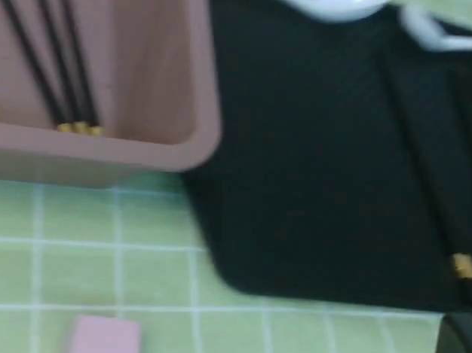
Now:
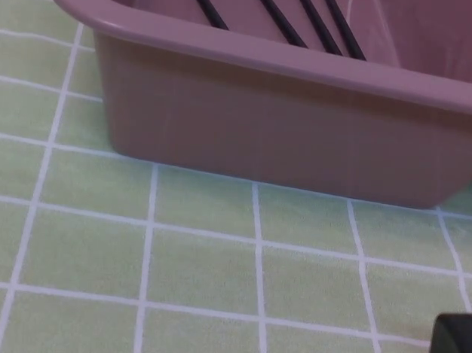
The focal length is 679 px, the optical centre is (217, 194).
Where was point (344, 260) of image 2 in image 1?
[22, 244]
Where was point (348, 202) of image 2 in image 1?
[37, 188]
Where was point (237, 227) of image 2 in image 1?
out of view
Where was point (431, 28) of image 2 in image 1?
[132, 12]
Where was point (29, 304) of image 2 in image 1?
out of view
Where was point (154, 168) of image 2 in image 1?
out of view
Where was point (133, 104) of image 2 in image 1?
out of view
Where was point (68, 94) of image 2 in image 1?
out of view
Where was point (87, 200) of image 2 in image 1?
out of view
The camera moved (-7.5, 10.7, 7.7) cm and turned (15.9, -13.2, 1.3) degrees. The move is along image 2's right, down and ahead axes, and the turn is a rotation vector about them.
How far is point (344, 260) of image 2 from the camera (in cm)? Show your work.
Match in image 1: (22, 244)
Lens distortion: small
With the camera's turn undone = (22, 244) rotated by (-15.9, 13.2, -1.3) degrees = (181, 440)
Parallax in y = 440 - 260 = 180 px
Pixels from centre = 440 - 194 = 246 px
Depth = (focal length · move down - pixels from centre · move ahead) / parallax = (679 · 10.7 - 246 · 7.7) / 180 = (7265.3 - 1894.2) / 180 = 5371.1 / 180 = 29.8 cm
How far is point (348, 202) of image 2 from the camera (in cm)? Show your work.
Match in image 1: (37, 188)
Lens distortion: small
With the camera's turn undone = (37, 188) rotated by (-15.9, 13.2, -1.3) degrees = (197, 381)
Parallax in y = 381 - 202 = 179 px
Pixels from centre = 381 - 194 = 187 px
Depth = (focal length · move down - pixels from centre · move ahead) / parallax = (679 · 10.7 - 187 · 7.7) / 179 = (7265.3 - 1439.9) / 179 = 5825.4 / 179 = 32.5 cm
